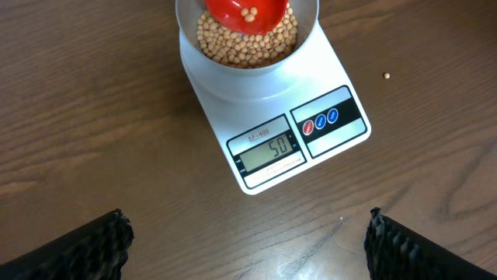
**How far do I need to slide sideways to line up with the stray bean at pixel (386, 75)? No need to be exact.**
About 16 centimeters right, I think.

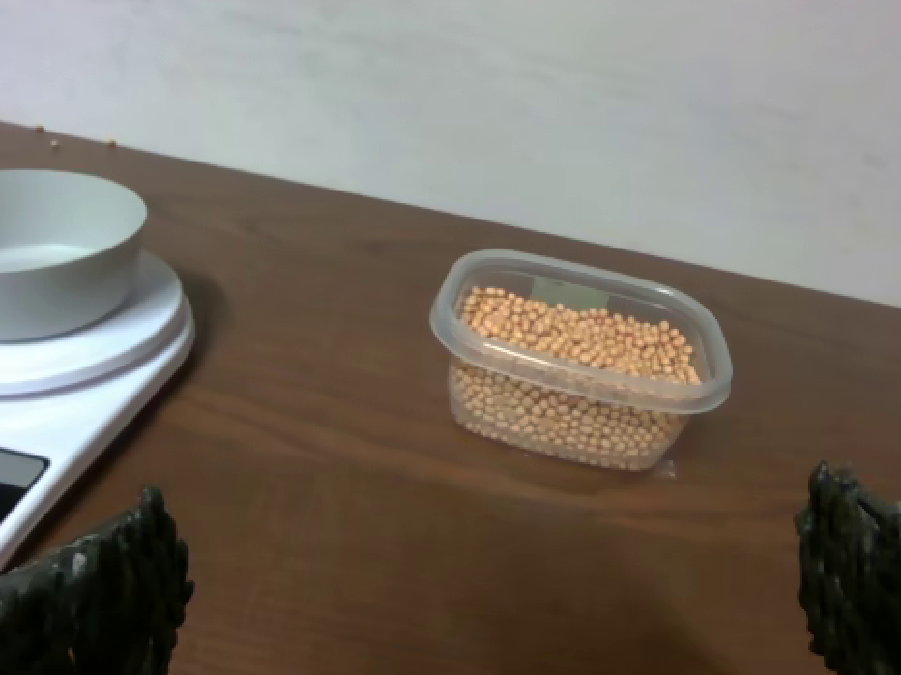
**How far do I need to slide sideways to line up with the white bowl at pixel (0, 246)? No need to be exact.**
About 27 centimeters left, I think.

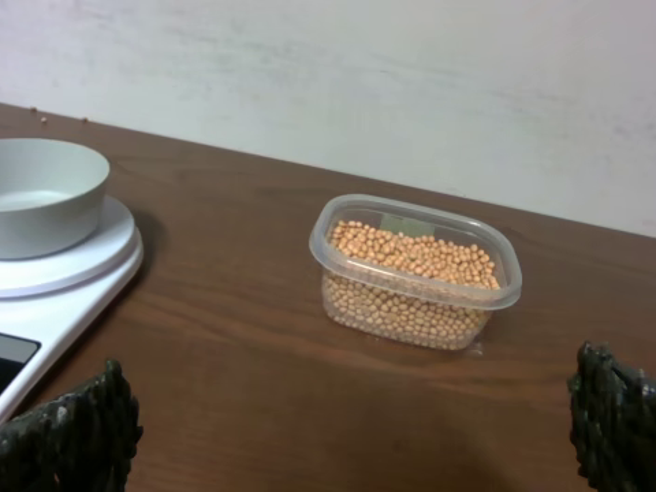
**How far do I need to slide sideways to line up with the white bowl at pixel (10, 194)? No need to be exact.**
About 27 centimeters left, I think.

